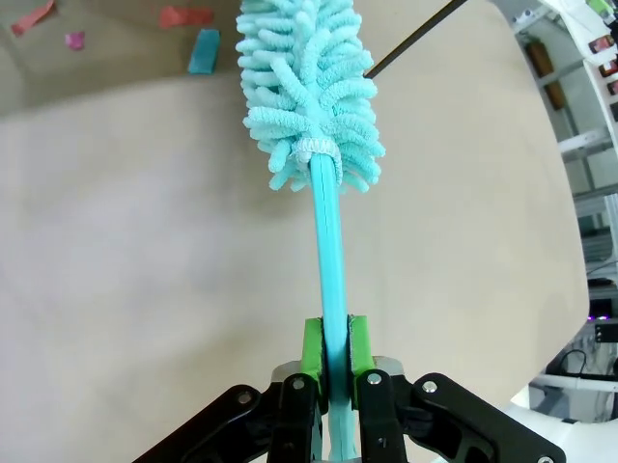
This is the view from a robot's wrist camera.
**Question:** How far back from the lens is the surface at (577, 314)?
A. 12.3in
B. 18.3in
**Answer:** B

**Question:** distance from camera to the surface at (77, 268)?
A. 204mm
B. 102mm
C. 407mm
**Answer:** A

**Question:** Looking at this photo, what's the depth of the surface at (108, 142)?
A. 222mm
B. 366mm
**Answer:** A

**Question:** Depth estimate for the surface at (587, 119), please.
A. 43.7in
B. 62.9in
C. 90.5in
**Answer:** C

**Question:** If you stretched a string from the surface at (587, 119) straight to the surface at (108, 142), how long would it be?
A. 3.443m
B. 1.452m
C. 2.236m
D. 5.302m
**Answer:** A

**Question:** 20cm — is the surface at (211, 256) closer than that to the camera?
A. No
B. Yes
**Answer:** A

